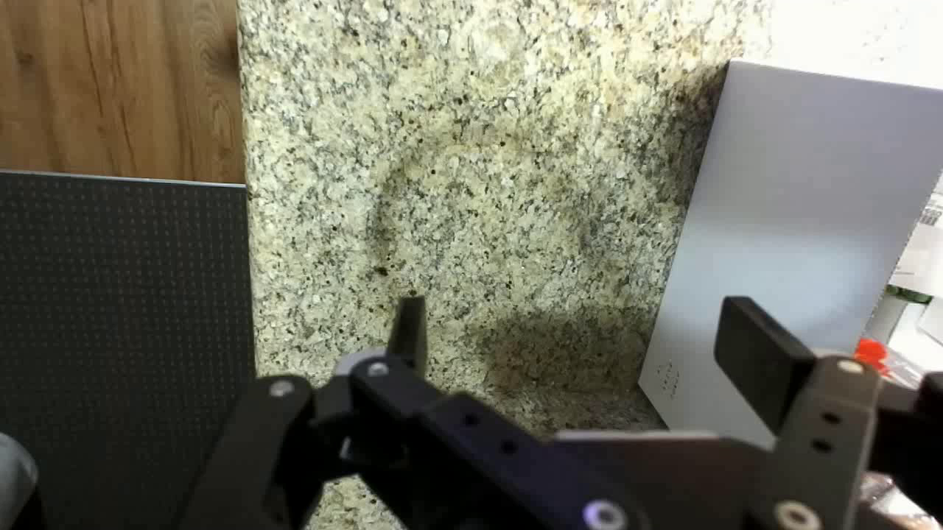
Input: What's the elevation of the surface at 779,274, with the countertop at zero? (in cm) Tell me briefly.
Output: Its height is 16.6 cm.
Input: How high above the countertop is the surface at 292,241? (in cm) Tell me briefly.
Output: Its height is 0.0 cm.
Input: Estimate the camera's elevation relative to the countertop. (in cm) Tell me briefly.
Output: It's 53.5 cm up.
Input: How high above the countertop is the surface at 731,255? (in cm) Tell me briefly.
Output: Its height is 9.9 cm.
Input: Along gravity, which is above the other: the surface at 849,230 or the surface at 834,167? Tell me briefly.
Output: It's the surface at 849,230.
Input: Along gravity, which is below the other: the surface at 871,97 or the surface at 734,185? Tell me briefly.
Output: It's the surface at 734,185.
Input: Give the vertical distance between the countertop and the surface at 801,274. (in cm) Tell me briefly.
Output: Its height is 18.9 cm.
